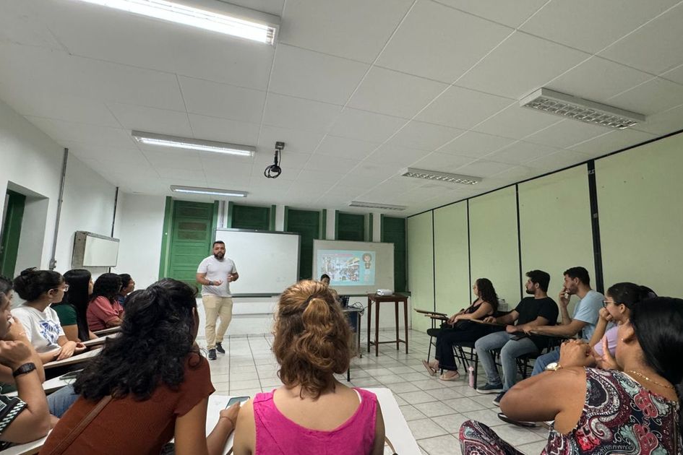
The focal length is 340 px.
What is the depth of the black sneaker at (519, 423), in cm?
284.0
